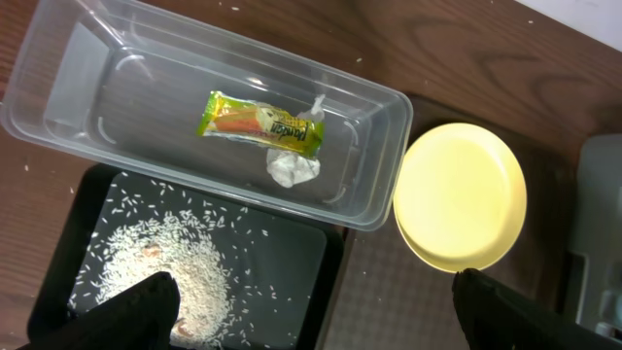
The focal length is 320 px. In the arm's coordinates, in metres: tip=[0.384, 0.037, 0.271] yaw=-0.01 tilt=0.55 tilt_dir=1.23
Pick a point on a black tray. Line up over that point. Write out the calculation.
Black tray: at (288, 327)
Spot straight below the gripper: (263, 219)
Error right in the image ≈ 0.030 m
Error up in the image ≈ -0.126 m
Image right, in the arm's axes = (cos(yaw), sin(yaw)) = (cos(-0.01), sin(-0.01)) = (1.000, -0.010)
Image up, in the arm's axes = (-sin(yaw), cos(yaw)) = (0.010, 1.000)
Move = error right × image right + error up × image up = 0.030 × (1.000, -0.010) + (-0.126) × (0.010, 1.000) = (0.029, -0.126) m
Goal = tip + move = (0.384, 0.037) + (0.029, -0.126) = (0.413, -0.089) m
Distance to move = √(0.029² + (-0.126)²) = 0.129 m
Lined up already (within 0.02 m)? 0.129 ≥ 0.02, so no
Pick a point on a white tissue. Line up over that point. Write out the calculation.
White tissue: at (293, 169)
Spot straight below the gripper: (263, 219)
Error right in the image ≈ 0.028 m
Error up in the image ≈ 0.056 m
Image right, in the arm's axes = (cos(yaw), sin(yaw)) = (cos(-0.01), sin(-0.01)) = (1.000, -0.010)
Image up, in the arm's axes = (-sin(yaw), cos(yaw)) = (0.010, 1.000)
Move = error right × image right + error up × image up = 0.028 × (1.000, -0.010) + 0.056 × (0.010, 1.000) = (0.029, 0.056) m
Goal = tip + move = (0.384, 0.037) + (0.029, 0.056) = (0.413, 0.093) m
Distance to move = √(0.029² + 0.056²) = 0.063 m
Lined up already (within 0.02 m)? 0.063 ≥ 0.02, so no
